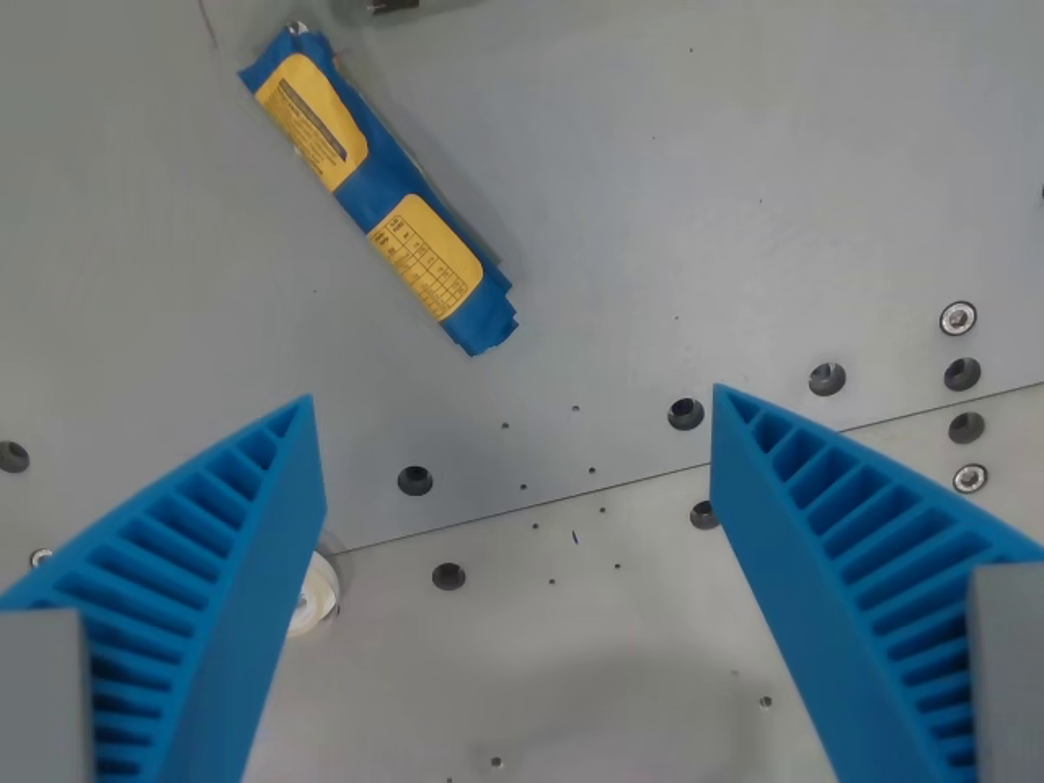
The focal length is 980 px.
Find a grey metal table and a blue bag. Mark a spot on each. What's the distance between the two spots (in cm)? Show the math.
Grey metal table: pixel (685, 212), depth ≈ 44.6 cm
Blue bag: pixel (379, 201), depth ≈ 40.6 cm
Gap in the image plane ≈ 13.3 cm
Depth gap = 44.6 - 40.6 = 4.0 cm
Straight-line distance = √(gap in the image plane² + depth gap²) = √(13.3² + 4.0²) = 13.9 cm
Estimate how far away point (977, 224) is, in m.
0.453
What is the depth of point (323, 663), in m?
0.547
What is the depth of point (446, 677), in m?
0.554
